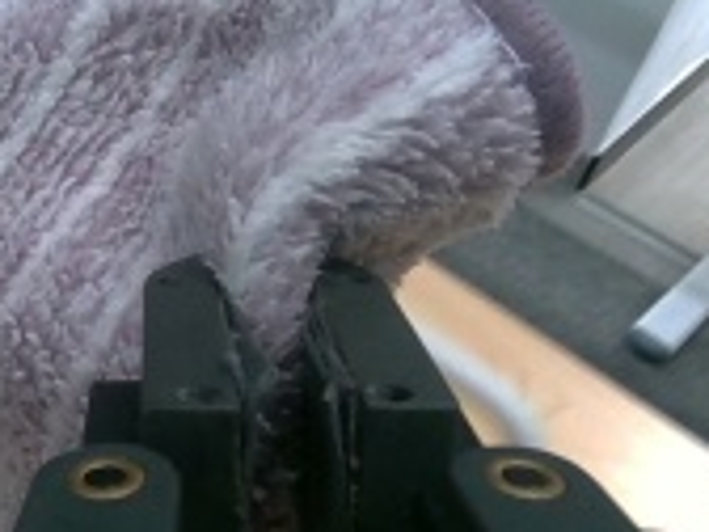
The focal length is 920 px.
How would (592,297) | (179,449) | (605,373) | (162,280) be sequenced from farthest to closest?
(592,297)
(605,373)
(162,280)
(179,449)

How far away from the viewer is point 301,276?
0.310ft

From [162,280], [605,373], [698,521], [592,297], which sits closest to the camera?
[162,280]

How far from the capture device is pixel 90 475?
0.066 m

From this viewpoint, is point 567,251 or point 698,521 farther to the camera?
point 567,251

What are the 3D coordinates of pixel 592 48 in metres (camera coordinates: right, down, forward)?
(0.389, -0.365, 1.650)

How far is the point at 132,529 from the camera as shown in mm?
60

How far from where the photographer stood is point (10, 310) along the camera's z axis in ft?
0.353

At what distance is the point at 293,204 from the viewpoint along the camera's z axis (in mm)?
95

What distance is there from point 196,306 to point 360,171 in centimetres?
2.2

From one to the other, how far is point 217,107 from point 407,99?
0.99 inches

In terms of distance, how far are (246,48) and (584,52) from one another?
5.344 ft

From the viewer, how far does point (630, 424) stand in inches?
18.20

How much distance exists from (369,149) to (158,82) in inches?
1.43

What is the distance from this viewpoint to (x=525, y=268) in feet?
5.228

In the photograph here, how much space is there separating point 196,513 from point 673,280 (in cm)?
168.2

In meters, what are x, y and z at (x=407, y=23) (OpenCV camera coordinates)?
(0.005, -0.027, 0.107)

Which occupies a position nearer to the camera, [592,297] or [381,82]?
[381,82]

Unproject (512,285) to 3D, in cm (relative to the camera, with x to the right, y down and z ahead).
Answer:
(24.4, 3.1, 154.9)

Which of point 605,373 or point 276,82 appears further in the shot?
point 605,373

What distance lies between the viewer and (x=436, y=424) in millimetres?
77

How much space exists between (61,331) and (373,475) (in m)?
0.046

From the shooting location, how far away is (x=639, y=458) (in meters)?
0.447
